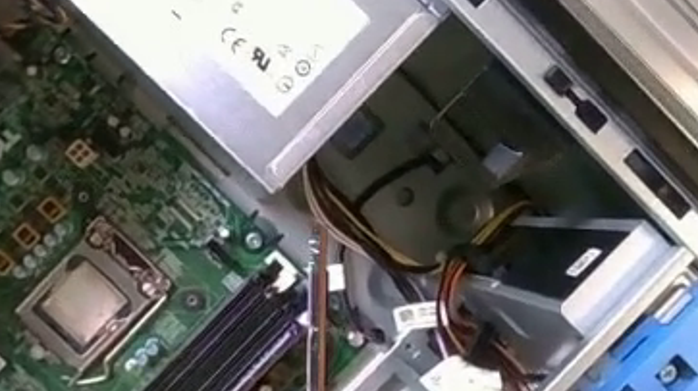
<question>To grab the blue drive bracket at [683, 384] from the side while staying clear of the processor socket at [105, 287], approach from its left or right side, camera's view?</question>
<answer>right</answer>
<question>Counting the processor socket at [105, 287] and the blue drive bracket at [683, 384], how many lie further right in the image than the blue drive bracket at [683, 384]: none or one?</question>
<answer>none</answer>
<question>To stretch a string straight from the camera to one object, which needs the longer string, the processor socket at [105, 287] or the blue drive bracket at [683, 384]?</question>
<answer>the processor socket</answer>
